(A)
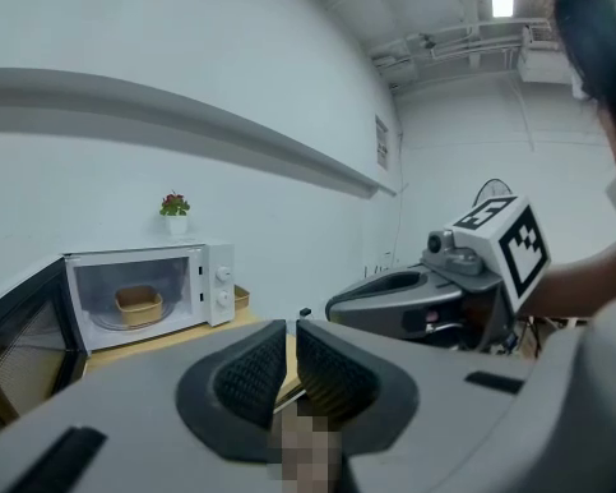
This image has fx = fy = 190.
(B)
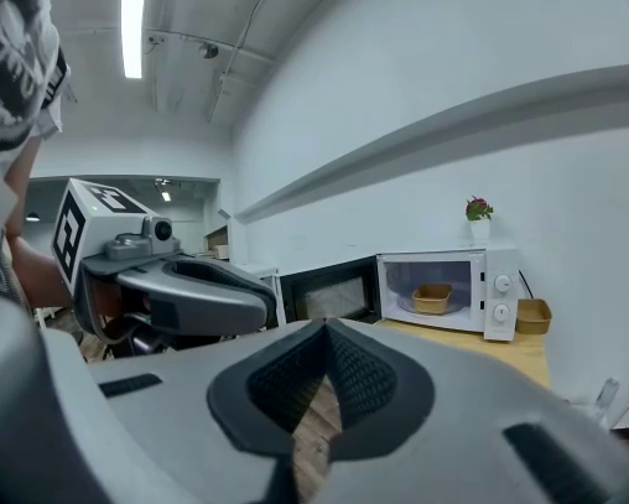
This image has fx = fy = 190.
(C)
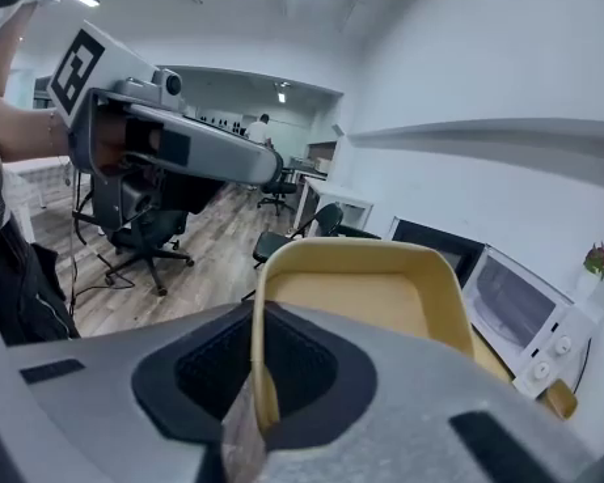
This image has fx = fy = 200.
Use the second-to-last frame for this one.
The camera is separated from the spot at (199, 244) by 4532 mm.
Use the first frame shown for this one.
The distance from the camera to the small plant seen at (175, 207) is 573 mm.
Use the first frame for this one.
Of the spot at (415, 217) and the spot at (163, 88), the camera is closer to the spot at (163, 88).
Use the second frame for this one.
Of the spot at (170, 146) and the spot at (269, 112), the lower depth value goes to the spot at (269, 112).
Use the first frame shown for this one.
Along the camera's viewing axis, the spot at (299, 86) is 857 mm out.
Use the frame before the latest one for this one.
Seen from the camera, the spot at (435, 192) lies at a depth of 711 mm.
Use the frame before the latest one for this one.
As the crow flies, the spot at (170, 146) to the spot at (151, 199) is 2196 mm.
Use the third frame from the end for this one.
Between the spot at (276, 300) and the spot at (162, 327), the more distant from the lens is the spot at (276, 300).
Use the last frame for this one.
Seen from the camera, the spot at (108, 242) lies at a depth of 1270 mm.
